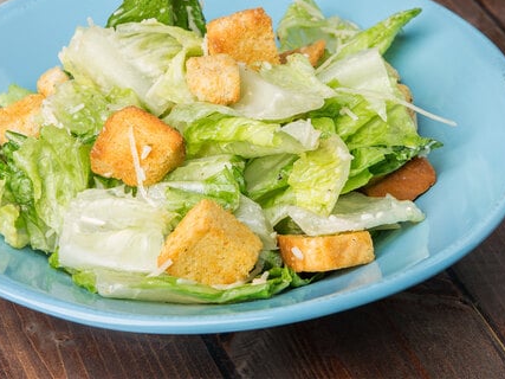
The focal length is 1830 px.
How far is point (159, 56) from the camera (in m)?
0.654
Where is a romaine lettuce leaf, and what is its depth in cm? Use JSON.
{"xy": [181, 288], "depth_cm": 57.1}
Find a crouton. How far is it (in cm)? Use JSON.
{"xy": [211, 246], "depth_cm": 57.2}
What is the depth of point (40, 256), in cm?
60.6
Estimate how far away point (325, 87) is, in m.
0.626
